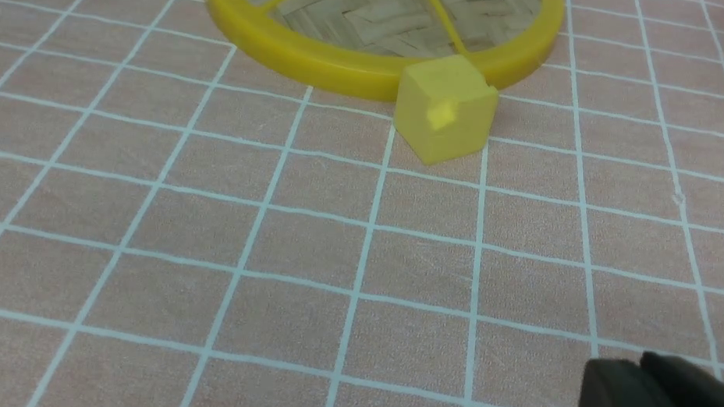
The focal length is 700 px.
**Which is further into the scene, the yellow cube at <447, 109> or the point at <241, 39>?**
The point at <241, 39>.

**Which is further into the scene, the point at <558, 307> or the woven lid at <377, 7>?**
The woven lid at <377, 7>.

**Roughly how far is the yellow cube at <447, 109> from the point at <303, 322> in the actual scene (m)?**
0.133 m.

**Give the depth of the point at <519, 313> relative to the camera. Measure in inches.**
12.1 in.

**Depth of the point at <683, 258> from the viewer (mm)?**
352 mm.

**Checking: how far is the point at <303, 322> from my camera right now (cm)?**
28.6 cm.

